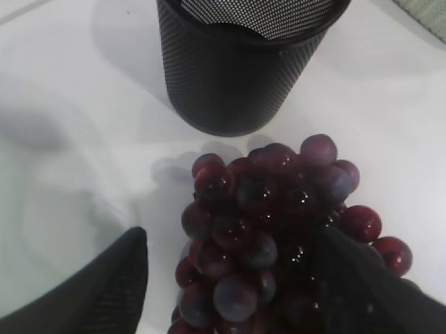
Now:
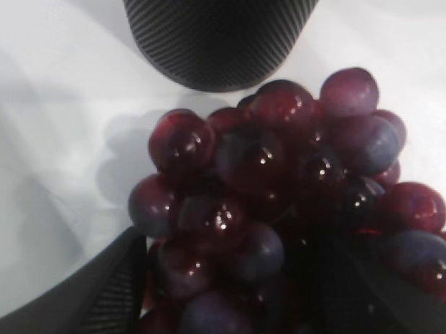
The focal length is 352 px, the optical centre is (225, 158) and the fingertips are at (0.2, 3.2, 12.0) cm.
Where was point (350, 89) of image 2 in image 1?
[318, 148]
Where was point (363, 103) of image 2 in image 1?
[326, 157]
